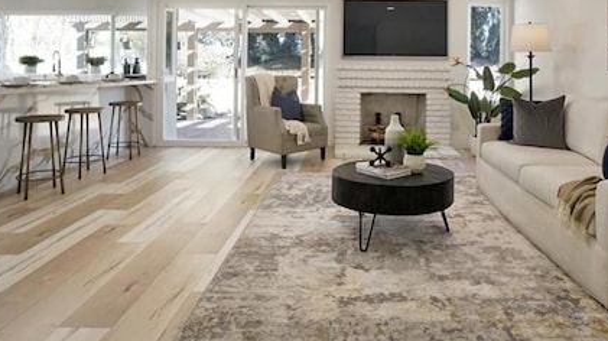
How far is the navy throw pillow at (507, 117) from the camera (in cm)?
455.9
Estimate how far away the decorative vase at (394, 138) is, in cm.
354.1
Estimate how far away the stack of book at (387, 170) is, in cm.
334.7
